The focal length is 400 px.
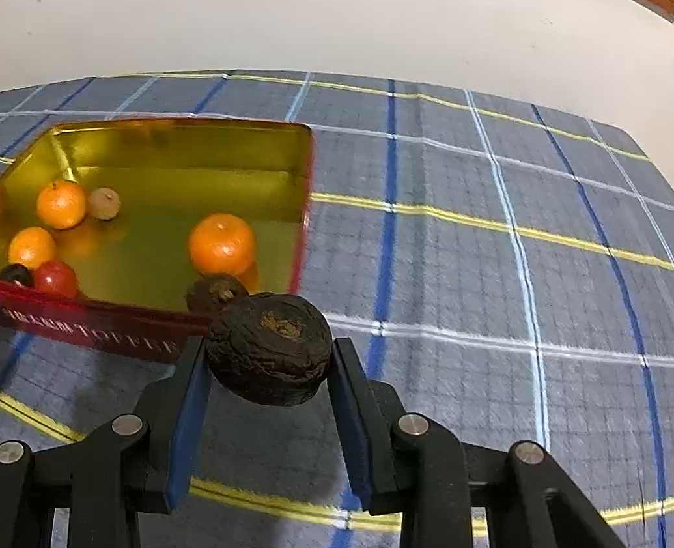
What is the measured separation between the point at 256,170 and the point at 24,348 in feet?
0.73

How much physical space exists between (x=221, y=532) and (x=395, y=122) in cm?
39.1

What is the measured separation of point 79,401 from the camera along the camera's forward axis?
0.18m

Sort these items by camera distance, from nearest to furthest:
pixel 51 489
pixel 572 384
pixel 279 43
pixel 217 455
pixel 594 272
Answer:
pixel 51 489 → pixel 217 455 → pixel 572 384 → pixel 594 272 → pixel 279 43

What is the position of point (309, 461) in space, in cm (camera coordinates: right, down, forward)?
(-1.0, 9.0, 17.9)

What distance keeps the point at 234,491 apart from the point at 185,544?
3.5cm

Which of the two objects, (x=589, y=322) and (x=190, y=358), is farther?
(x=589, y=322)

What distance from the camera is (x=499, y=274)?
27.1 cm

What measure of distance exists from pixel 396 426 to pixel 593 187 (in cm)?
41.2

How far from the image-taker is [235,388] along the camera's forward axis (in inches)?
4.25

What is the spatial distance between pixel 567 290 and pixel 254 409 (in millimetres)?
234

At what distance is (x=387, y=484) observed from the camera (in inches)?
2.67

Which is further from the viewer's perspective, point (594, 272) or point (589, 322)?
point (594, 272)

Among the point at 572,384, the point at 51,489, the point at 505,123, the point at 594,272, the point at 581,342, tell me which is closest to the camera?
the point at 51,489

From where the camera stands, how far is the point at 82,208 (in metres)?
0.25

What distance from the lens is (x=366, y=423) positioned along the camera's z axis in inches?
3.20

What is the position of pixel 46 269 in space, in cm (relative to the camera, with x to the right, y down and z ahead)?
(-17.3, 0.0, 19.6)

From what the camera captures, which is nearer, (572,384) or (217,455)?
(217,455)

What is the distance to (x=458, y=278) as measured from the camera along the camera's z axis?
0.27m

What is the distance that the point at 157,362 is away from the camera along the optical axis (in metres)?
0.20

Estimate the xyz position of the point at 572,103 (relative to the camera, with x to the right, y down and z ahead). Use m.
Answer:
(0.440, -0.289, 0.586)

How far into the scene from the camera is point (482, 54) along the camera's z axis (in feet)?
1.80

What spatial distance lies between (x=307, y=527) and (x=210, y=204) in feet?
0.76
